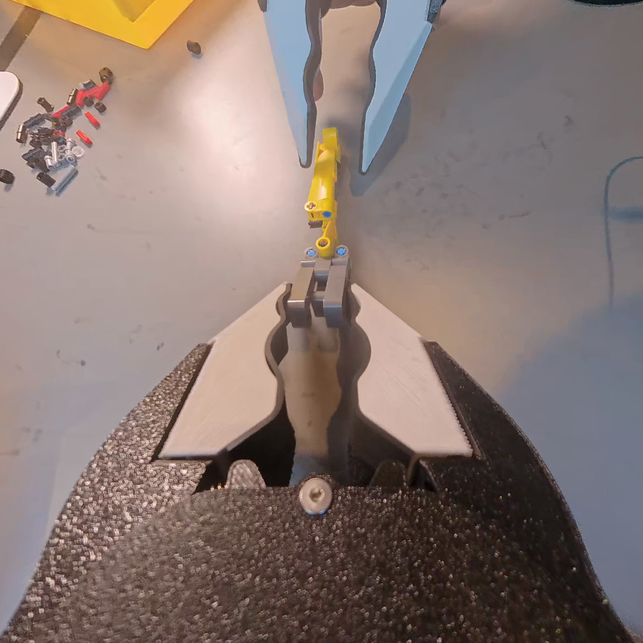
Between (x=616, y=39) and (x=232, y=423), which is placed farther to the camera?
(x=616, y=39)

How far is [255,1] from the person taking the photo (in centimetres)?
24.0

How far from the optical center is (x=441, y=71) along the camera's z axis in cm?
18.9

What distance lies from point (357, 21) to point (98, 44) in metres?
0.240

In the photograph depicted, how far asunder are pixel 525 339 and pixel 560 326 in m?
0.017

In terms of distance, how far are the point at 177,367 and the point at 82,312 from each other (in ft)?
0.491

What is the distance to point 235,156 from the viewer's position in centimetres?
19.9

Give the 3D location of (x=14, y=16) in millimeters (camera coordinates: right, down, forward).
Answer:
(-324, -322, 297)

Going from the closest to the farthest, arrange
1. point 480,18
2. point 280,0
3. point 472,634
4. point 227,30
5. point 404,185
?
point 472,634 → point 280,0 → point 404,185 → point 480,18 → point 227,30

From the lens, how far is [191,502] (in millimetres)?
52

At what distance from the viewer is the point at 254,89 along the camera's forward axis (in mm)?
213

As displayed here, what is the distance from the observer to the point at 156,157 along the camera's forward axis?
211mm

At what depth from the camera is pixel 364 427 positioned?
0.072 m

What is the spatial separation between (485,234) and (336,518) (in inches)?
6.28

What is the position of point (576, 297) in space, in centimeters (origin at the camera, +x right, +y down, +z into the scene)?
(12.6, -1.2, 13.9)

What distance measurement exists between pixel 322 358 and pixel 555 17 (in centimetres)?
27.6

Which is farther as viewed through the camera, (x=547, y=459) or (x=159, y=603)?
(x=547, y=459)

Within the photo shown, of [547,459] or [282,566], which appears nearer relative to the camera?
[282,566]

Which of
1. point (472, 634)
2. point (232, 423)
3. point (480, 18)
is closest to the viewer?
point (472, 634)

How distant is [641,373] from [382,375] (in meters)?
0.133

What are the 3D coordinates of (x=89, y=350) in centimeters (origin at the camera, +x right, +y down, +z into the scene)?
(-14.3, 1.8, 17.6)

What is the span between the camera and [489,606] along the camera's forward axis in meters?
0.041

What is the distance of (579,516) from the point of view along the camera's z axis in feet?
0.383
